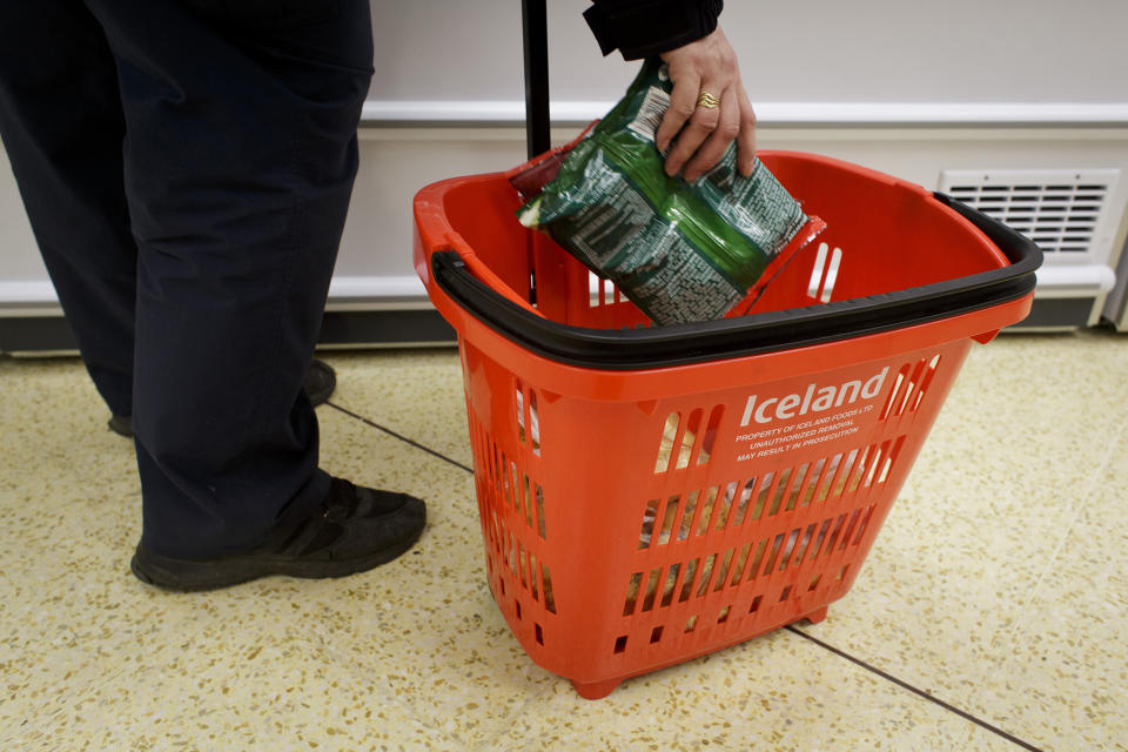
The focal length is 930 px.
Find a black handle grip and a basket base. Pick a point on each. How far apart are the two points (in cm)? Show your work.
Black handle grip: at (746, 326), depth ≈ 62.7 cm
Basket base: at (612, 684), depth ≈ 83.1 cm
Offset across the image ≈ 31.8 cm
Depth offset = 83.1 − 62.7 = 20.4 cm
Straight-line distance = √(offset across the image² + depth offset²) = √(31.8² + 20.4²) = 37.8 cm
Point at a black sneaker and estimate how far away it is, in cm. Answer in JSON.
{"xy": [306, 546], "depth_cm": 94.2}
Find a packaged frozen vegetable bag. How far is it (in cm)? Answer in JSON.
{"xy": [662, 214], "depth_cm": 78.3}
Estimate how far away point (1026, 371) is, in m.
1.338
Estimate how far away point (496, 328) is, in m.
0.650
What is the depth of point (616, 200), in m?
0.766
